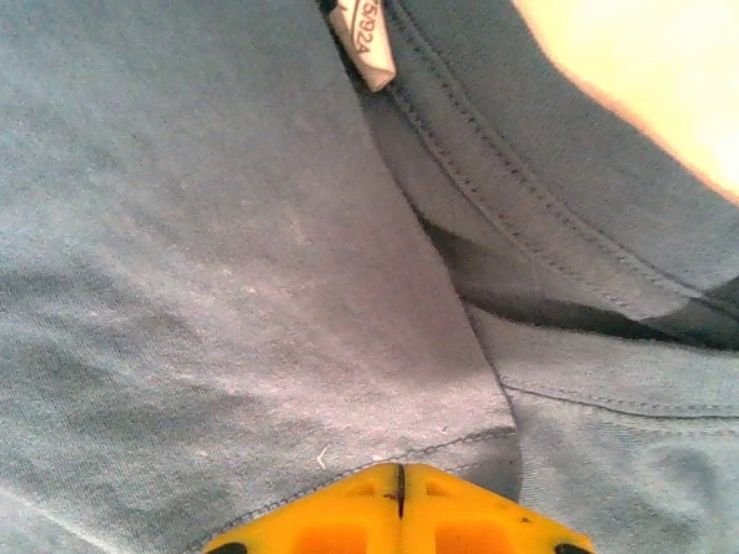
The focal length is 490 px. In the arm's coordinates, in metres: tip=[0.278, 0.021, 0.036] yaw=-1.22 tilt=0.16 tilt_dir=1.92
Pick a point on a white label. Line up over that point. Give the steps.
White label: pixel (365, 43)
Spot straight below the gripper: (419, 405)
Gap right in the image ~ -0.010 m
Gap up in the image ~ 0.076 m
Image right, in the arm's axes = (cos(yaw), sin(yaw)) = (cos(-1.22), sin(-1.22)) = (0.344, -0.939)
Image up, in the arm's axes = (-sin(yaw), cos(yaw)) = (0.939, 0.344)
Move = gap right * image right + gap up * image up = -0.010 * (0.344, -0.939) + 0.076 * (0.939, 0.344) = (0.068, 0.036) m
Goal = tip + move = (0.278, 0.021) + (0.068, 0.036) = (0.346, 0.057) m
Length of the move = sqrt(0.068**2 + 0.036**2) = 0.077 m
Lined up already (within 0.02 m)? 0.077 >= 0.02, so no
